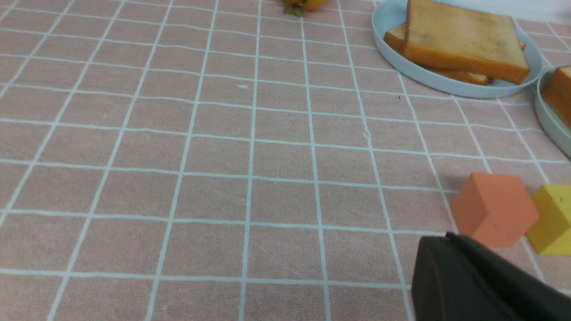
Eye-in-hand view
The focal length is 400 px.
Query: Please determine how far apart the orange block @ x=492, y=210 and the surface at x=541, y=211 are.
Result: 4.9 centimetres
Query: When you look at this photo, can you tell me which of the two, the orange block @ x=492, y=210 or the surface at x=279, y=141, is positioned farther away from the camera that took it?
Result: The surface at x=279, y=141
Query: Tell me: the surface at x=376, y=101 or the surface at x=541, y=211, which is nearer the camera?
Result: The surface at x=541, y=211
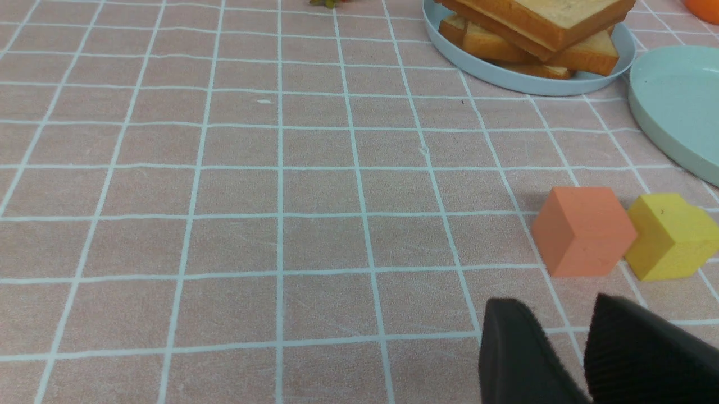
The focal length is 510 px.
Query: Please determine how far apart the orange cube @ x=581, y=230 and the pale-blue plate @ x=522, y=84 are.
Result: 17.0 centimetres
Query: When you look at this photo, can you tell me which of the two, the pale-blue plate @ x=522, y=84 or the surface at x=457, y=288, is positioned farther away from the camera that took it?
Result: The pale-blue plate @ x=522, y=84
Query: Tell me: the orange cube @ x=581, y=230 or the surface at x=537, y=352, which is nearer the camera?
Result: The surface at x=537, y=352
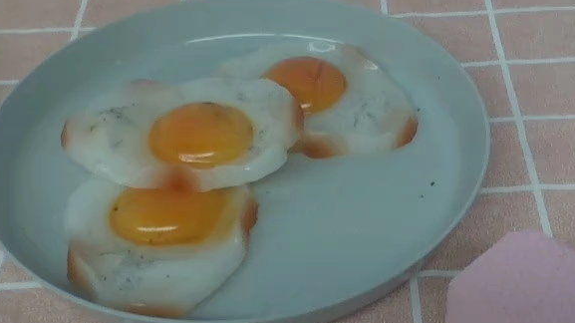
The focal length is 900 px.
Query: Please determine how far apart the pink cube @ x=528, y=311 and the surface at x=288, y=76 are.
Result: 16.3 centimetres
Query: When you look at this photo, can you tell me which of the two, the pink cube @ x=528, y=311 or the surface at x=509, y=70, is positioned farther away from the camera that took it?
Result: The surface at x=509, y=70
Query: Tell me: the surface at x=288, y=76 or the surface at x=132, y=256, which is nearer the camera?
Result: The surface at x=132, y=256
